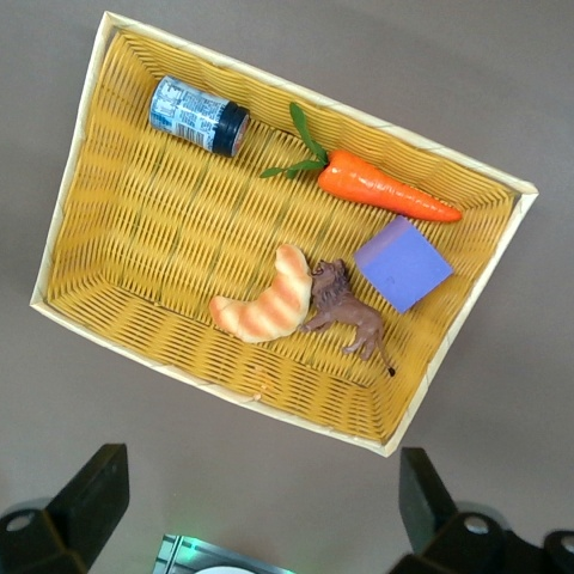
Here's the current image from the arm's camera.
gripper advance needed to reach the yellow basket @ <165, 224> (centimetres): 32.7
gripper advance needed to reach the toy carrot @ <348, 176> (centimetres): 27.2
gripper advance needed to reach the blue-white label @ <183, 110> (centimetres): 25.9
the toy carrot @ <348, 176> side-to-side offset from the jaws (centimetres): right by 5.8
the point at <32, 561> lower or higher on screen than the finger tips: lower
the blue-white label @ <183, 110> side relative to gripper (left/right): left
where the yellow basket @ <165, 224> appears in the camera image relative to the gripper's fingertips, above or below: above
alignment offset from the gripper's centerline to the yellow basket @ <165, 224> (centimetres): left by 12.4; up by 8.9
